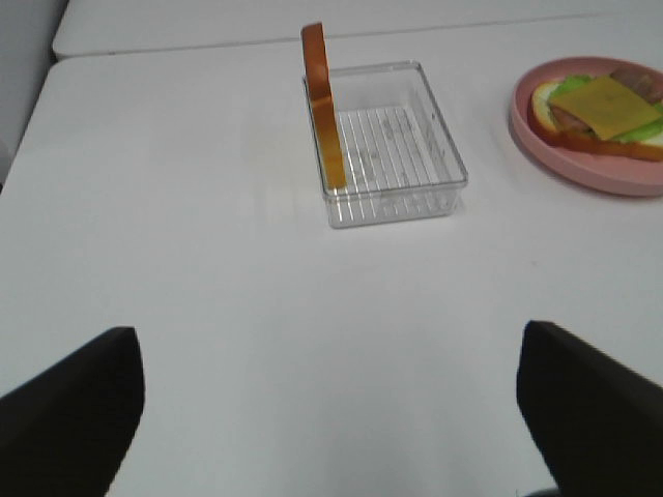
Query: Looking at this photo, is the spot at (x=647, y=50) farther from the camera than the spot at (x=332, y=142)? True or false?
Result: True.
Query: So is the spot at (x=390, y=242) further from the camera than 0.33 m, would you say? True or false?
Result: True.
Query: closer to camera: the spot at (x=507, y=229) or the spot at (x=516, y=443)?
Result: The spot at (x=516, y=443).
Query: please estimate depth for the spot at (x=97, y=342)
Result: 0.106 m.
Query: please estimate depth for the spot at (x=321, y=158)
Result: 0.490 m.
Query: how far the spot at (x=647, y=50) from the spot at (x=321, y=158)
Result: 0.492 m.
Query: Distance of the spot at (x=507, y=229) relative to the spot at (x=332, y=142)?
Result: 0.186 m.
